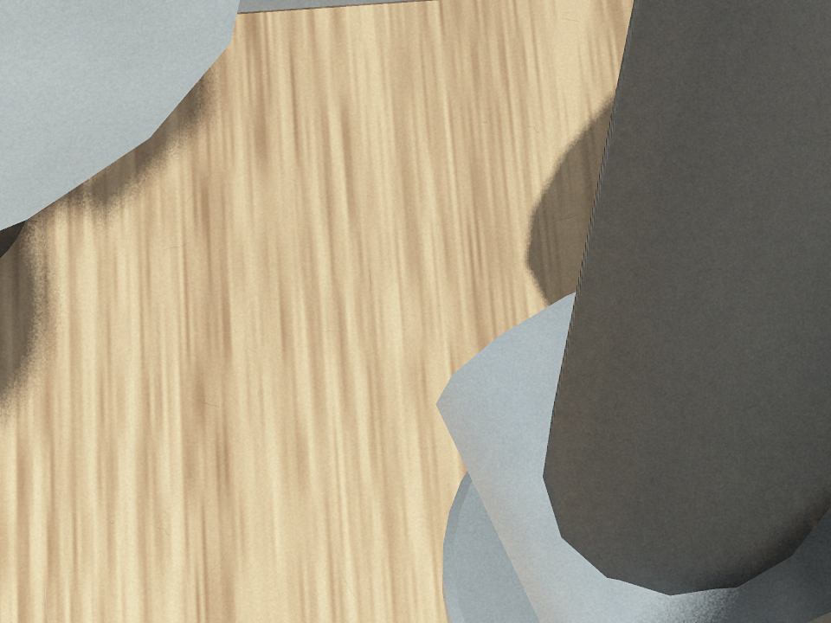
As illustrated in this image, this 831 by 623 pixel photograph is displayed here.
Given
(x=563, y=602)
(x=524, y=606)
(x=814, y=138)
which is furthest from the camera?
(x=524, y=606)

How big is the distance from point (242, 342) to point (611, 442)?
0.33m

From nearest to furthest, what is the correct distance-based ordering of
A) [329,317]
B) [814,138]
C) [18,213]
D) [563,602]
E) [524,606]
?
[814,138] < [18,213] < [563,602] < [524,606] < [329,317]

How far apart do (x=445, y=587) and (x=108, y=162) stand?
43.5 cm

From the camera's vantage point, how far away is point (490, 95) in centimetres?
81.4

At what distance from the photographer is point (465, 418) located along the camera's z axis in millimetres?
614

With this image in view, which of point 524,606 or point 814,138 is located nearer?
point 814,138

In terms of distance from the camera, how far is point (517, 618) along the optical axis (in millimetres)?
704

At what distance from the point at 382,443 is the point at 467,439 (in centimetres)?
14.9

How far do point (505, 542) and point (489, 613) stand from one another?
9.7 centimetres

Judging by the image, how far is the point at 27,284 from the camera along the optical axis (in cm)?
78.7

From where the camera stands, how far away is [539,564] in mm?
595

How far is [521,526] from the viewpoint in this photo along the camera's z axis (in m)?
0.60

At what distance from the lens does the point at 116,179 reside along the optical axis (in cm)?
80.2

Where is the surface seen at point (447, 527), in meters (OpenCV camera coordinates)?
(0.012, 0.080, 0.719)

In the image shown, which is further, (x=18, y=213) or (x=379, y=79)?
(x=379, y=79)

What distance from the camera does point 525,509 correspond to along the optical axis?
23.43 inches

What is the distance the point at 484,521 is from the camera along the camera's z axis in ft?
2.35

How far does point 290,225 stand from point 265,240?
0.01 m

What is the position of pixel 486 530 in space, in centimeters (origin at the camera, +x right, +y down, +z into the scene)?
(2.6, 8.0, 71.5)

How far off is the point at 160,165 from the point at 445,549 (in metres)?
0.21

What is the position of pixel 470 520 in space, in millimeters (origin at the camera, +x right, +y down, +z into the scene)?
(20, 77, 717)
